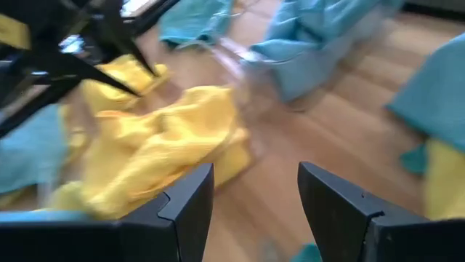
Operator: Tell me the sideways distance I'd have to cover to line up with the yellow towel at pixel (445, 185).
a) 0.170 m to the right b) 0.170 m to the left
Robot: a)
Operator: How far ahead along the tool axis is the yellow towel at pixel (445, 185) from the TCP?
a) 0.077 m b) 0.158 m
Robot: a)
